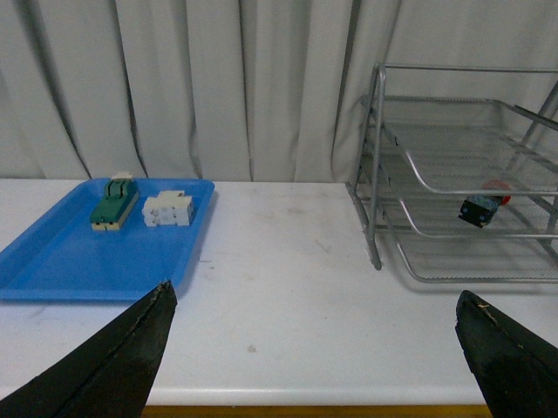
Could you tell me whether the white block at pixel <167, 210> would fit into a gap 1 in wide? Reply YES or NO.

NO

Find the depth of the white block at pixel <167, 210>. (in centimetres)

58 cm

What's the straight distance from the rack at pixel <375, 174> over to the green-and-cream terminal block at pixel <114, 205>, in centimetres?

44 cm

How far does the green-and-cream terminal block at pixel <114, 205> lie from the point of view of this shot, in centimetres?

60 cm

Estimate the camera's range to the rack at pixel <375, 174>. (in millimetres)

526 mm

